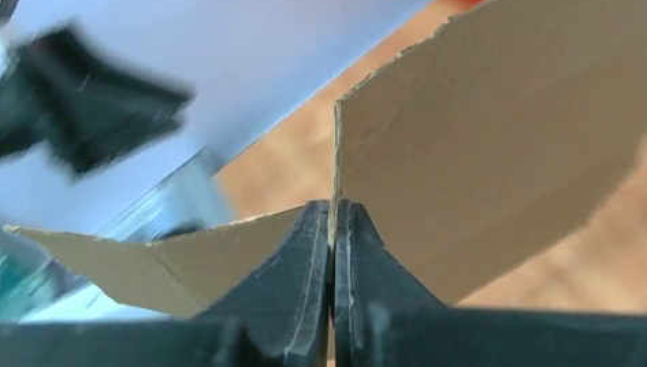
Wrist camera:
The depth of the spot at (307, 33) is 35 inches.
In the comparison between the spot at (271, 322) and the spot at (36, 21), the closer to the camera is the spot at (271, 322).
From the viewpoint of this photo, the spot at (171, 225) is 35 inches away.
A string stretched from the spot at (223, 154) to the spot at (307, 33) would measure 9 inches.
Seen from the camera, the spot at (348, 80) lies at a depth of 34 inches.
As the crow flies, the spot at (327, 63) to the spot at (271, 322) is 34 inches.
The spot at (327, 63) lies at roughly 36 inches from the camera.
